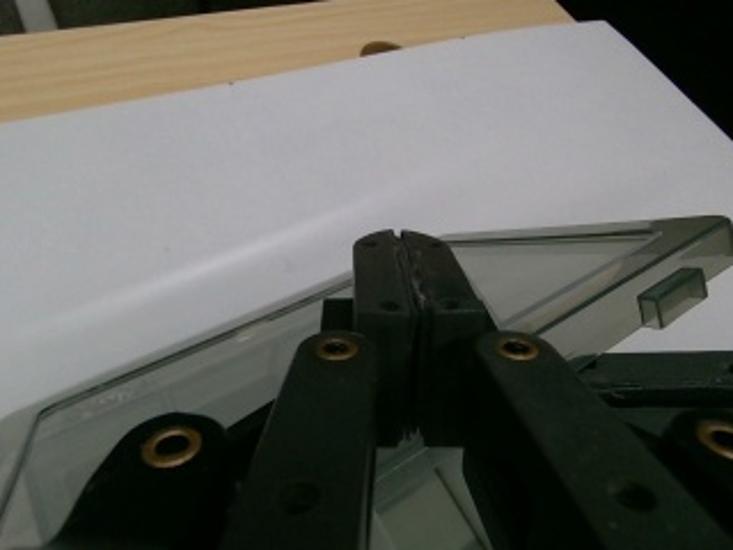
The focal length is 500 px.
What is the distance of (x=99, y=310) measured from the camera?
23.5 centimetres

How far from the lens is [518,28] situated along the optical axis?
1.604 ft

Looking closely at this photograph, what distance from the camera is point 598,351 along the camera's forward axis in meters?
0.098

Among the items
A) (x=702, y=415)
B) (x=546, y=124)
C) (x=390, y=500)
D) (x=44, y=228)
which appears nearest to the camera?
(x=702, y=415)

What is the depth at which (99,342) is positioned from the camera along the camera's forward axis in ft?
0.749

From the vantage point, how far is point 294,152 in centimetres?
31.2

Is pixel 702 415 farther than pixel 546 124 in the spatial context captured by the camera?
No

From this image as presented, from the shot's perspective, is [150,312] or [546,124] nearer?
[150,312]

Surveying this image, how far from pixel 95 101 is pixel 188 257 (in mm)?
149

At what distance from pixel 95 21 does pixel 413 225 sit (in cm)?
130.4

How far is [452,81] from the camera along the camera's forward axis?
1.263 ft

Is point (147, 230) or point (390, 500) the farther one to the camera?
point (147, 230)

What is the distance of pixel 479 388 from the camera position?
7.4 cm

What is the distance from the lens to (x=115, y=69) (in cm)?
34.1

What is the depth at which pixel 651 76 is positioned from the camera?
18.25 inches

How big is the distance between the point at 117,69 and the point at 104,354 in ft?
0.716

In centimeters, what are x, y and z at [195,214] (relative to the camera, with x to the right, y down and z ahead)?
(-9.4, -3.4, 27.4)

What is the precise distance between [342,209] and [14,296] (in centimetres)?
17.2

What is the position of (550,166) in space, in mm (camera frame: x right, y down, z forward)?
(135, -80, 364)

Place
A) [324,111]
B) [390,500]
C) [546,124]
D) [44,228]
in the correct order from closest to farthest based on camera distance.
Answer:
1. [390,500]
2. [44,228]
3. [324,111]
4. [546,124]

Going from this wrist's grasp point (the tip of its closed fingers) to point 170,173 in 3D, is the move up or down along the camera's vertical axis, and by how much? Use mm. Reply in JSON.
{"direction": "up", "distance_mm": 54}

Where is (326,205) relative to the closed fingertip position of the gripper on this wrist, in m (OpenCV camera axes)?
(-0.028, -0.037, 0.190)

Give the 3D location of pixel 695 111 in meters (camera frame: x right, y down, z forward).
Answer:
(0.300, -0.150, 0.452)

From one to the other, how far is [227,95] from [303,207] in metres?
0.099

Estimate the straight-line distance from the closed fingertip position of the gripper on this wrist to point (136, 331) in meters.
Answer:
0.173

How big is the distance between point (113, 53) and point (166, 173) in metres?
0.134

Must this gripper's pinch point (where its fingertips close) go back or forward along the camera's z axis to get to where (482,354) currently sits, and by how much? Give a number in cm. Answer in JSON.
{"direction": "back", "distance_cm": 3.4}
